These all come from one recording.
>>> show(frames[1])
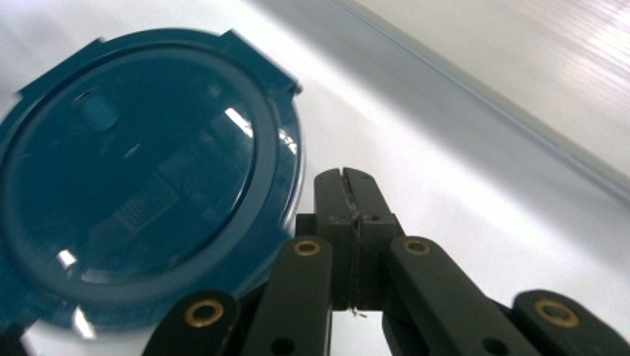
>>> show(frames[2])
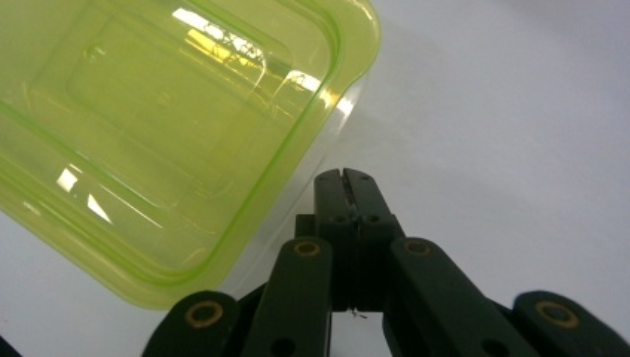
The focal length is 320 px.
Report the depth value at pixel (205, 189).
0.137 metres

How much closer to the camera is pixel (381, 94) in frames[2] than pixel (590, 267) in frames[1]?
0.031 metres

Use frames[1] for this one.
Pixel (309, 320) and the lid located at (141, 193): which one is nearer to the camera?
Pixel (309, 320)

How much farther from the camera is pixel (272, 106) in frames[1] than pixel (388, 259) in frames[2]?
0.061 metres

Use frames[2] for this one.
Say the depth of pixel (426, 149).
0.145 metres

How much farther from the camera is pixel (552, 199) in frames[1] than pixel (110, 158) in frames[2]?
0.052 metres

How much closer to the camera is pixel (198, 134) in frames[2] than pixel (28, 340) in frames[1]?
0.040 metres

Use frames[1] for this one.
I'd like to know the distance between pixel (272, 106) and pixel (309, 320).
0.098 metres

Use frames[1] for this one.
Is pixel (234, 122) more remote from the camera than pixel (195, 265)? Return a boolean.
True

